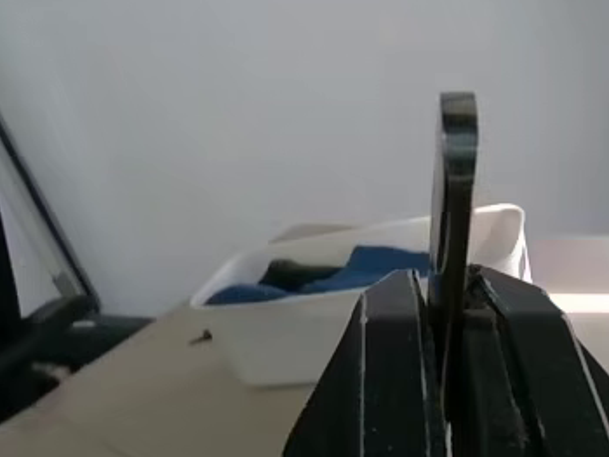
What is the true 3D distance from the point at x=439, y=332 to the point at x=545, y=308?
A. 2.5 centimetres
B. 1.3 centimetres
B. 1.3 centimetres
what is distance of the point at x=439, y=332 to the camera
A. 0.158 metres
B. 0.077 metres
B. 0.077 metres
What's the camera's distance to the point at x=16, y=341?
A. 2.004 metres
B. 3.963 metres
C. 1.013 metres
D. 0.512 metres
C. 1.013 metres
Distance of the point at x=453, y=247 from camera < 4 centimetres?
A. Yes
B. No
B. No
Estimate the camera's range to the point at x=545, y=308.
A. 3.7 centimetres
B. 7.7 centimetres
B. 7.7 centimetres
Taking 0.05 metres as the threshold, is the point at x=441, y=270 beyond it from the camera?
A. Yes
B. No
A. Yes
